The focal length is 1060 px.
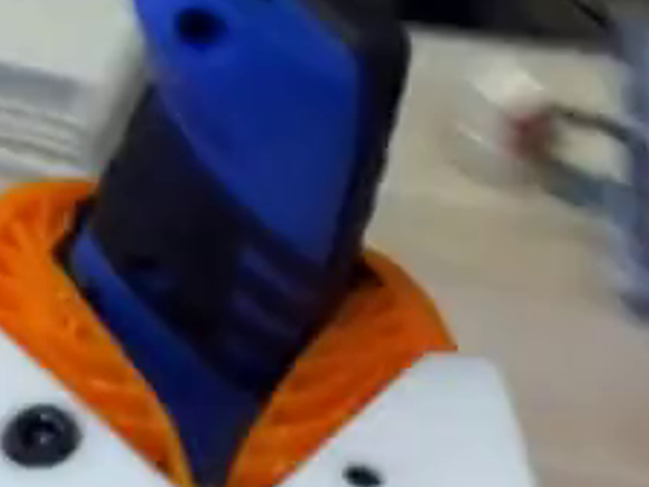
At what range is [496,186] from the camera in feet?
1.993

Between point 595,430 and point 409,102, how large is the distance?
0.221m

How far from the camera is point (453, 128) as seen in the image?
63.3cm

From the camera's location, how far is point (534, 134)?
0.586m

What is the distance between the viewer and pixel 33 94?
57.7 cm

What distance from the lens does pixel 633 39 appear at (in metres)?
0.633

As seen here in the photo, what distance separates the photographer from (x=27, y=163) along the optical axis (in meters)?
0.586

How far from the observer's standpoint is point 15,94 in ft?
1.901

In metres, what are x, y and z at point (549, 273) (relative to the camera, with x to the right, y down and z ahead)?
(0.115, 0.015, 0.575)

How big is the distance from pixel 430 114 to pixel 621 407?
0.666 ft

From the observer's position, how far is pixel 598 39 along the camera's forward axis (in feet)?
5.884

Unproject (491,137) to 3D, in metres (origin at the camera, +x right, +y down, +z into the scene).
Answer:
(0.088, -0.057, 0.581)

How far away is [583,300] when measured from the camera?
1.856 ft

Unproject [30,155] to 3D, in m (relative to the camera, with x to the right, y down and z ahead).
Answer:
(-0.168, -0.050, 0.591)
